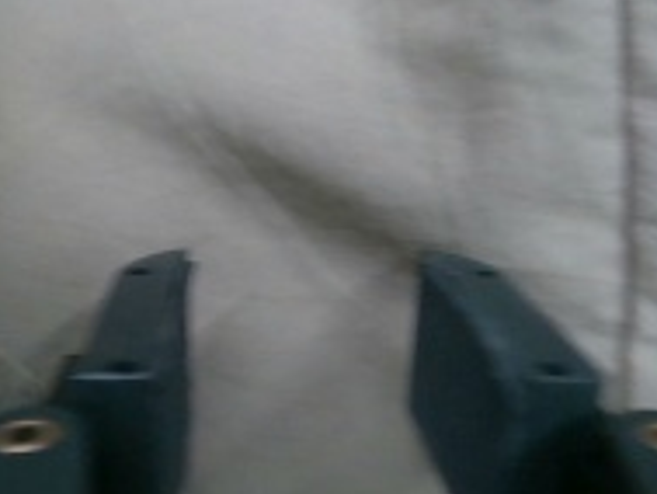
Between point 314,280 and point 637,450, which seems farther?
point 314,280

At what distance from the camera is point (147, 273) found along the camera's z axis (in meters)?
0.095

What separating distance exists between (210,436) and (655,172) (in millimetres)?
69

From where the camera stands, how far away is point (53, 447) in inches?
2.51

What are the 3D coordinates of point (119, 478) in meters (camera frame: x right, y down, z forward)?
(-0.021, 0.023, 0.071)

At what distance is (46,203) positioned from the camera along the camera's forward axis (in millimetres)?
112

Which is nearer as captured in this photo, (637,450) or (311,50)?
(637,450)

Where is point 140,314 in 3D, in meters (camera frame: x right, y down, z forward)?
(-0.021, 0.008, 0.083)

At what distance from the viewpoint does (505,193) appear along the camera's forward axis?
112mm

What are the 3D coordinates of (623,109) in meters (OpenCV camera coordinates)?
(0.040, -0.019, 0.112)

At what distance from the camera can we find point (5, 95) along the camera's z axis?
11.7 cm

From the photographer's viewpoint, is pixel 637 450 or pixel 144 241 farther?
pixel 144 241

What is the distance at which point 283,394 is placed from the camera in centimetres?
10.3

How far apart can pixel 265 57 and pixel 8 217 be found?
4.7 cm

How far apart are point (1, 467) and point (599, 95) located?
9.3cm

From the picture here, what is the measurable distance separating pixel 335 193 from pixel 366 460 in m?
0.038

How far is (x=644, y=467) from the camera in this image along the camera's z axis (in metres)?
0.068

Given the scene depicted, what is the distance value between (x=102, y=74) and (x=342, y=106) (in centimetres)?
3.8

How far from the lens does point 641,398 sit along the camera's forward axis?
101 mm

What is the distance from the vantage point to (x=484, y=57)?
11.9cm
